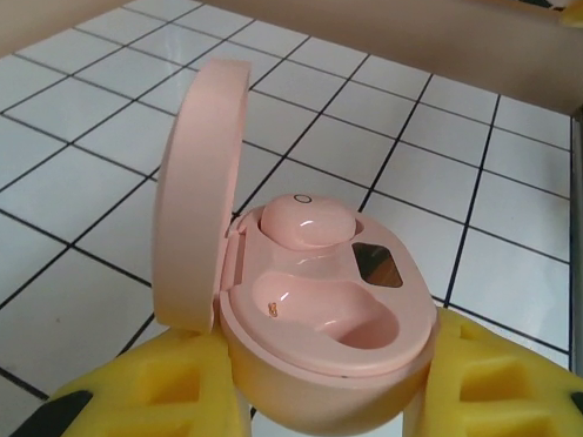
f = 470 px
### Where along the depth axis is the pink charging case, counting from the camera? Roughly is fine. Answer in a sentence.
From where the picture was taken, the pink charging case is about 3 inches away.

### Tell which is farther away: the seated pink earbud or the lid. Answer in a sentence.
Between the seated pink earbud and the lid, the object deeper in the scene is the seated pink earbud.

